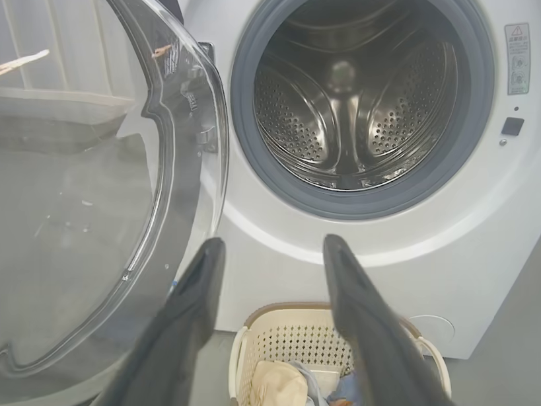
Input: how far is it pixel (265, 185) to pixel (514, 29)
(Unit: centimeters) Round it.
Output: about 36 centimeters
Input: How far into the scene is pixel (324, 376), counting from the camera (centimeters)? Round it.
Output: about 57 centimeters
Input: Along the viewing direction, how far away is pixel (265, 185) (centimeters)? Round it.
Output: about 48 centimeters
